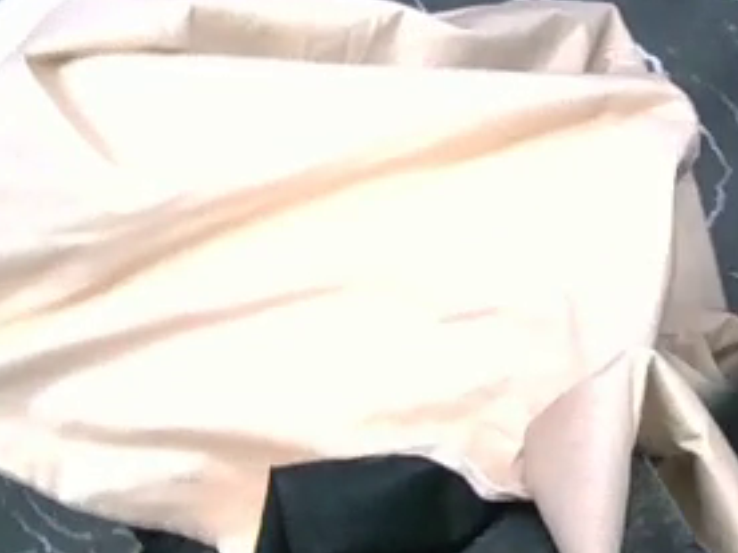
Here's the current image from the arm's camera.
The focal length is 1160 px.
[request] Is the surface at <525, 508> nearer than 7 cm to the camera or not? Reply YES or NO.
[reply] NO.
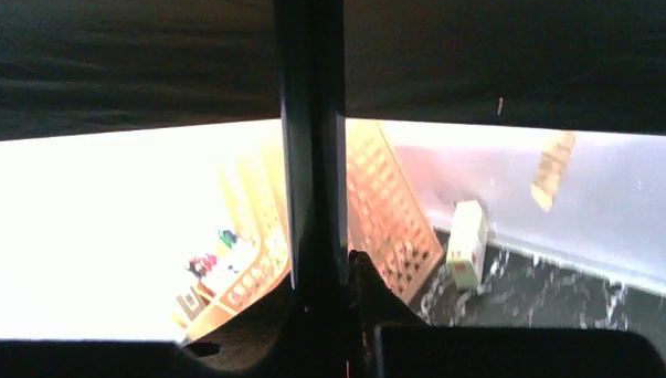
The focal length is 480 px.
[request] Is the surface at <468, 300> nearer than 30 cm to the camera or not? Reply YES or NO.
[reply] NO.
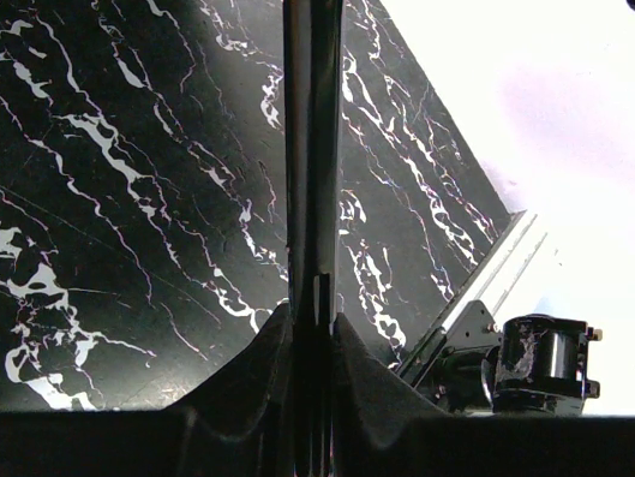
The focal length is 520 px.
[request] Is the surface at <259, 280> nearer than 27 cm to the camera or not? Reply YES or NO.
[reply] NO.
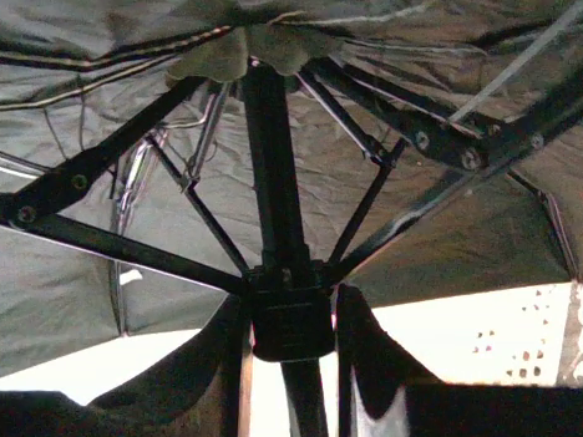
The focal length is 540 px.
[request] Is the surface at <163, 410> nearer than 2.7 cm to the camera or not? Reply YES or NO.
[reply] NO.
